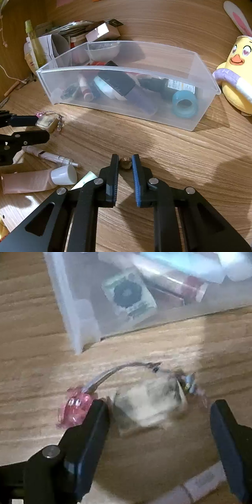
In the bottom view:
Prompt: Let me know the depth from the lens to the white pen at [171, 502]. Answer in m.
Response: 0.102 m or so.

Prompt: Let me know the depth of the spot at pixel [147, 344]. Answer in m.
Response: 0.155 m or so.

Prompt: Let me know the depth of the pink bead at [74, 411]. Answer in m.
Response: 0.130 m or so.

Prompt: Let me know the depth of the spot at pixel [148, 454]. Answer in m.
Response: 0.124 m or so.

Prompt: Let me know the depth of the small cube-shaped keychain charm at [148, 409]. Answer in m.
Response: 0.123 m or so.

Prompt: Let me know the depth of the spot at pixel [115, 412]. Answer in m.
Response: 0.123 m or so.

